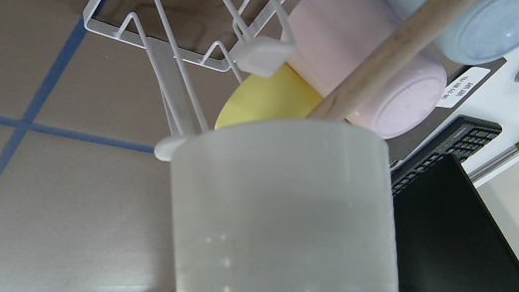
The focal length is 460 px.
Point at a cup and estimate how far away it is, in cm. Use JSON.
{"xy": [283, 224], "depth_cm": 10.7}
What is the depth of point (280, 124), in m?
0.11
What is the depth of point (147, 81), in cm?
41.0
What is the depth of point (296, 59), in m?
0.29
